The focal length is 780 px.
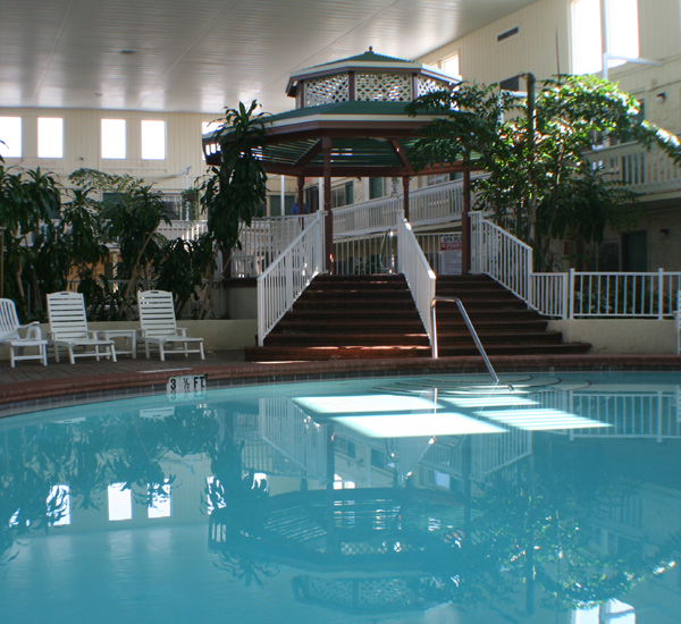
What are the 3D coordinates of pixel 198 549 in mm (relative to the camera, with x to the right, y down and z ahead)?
(-688, 1149, 3785)

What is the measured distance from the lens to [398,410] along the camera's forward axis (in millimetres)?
8008

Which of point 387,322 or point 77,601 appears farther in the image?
point 387,322

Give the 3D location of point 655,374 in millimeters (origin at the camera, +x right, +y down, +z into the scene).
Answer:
(4399, 880, 10938)

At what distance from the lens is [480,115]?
45.9ft

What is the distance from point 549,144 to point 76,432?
9796 millimetres

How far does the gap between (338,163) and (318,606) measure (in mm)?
15161

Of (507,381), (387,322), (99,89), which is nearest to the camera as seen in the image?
(507,381)

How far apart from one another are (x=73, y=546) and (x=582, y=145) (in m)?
12.1

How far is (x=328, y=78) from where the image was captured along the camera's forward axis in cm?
1508

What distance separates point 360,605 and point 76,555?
4.77 feet

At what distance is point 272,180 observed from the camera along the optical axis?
99.4 feet

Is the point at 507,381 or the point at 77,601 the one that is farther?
the point at 507,381

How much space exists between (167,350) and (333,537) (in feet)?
31.0

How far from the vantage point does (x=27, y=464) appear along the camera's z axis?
5.85 m

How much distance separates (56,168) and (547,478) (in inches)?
1024

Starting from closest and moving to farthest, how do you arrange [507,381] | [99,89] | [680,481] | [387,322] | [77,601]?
1. [77,601]
2. [680,481]
3. [507,381]
4. [387,322]
5. [99,89]

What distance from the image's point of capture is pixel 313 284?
13.6 m

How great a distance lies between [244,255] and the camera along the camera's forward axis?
15125 millimetres

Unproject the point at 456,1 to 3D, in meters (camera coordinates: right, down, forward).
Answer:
(2.80, -7.48, 18.86)

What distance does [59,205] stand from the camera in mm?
12812

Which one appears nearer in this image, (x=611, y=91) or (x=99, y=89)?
(x=611, y=91)

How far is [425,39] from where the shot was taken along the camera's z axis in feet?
71.1
